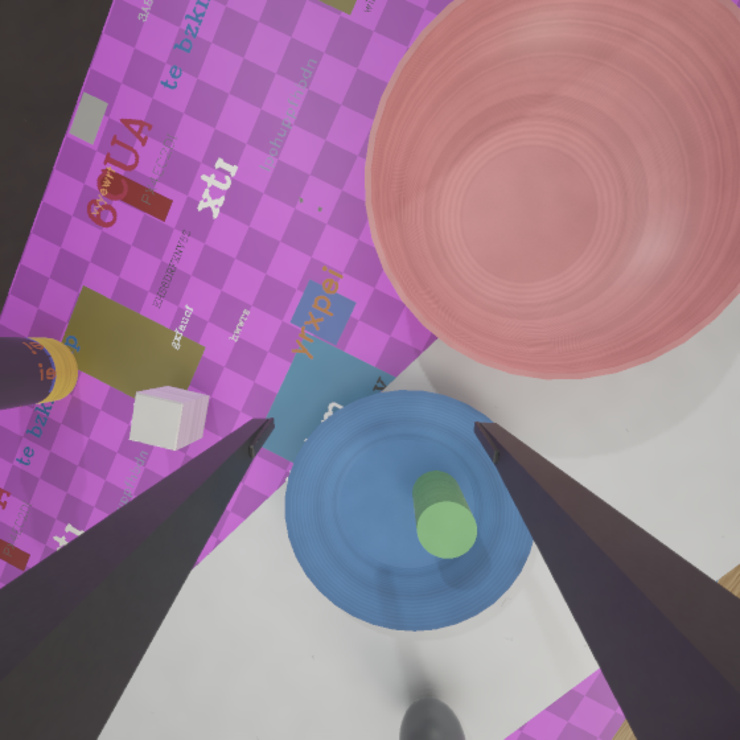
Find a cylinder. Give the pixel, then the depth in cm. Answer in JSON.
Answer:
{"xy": [443, 516], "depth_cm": 17.0}

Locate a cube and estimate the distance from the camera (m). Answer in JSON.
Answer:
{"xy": [168, 416], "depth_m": 0.194}

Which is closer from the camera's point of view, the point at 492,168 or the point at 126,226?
the point at 492,168

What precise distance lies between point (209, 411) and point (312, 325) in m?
0.093

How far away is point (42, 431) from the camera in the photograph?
233mm

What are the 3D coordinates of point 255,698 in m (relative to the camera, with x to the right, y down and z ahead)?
(-0.083, 0.239, 0.238)

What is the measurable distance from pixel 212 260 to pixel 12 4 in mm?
360

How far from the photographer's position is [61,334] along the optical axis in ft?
0.742

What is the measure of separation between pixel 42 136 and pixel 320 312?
43.1 cm

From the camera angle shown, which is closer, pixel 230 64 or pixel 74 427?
pixel 230 64

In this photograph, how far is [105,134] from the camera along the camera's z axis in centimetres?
21.3

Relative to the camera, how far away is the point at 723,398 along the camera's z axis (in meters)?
0.199

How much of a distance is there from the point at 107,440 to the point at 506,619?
0.301 metres

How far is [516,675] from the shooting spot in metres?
0.223

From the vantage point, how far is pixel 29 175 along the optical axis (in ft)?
1.218

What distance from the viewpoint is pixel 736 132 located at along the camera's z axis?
0.155 metres

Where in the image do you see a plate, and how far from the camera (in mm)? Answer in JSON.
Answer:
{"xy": [374, 513], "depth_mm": 216}

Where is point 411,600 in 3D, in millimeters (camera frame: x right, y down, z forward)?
(27, 149, 212)

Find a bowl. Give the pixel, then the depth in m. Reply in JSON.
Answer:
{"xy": [562, 180], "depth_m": 0.192}

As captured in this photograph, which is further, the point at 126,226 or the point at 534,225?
the point at 126,226

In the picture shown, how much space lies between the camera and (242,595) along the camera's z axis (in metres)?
0.232
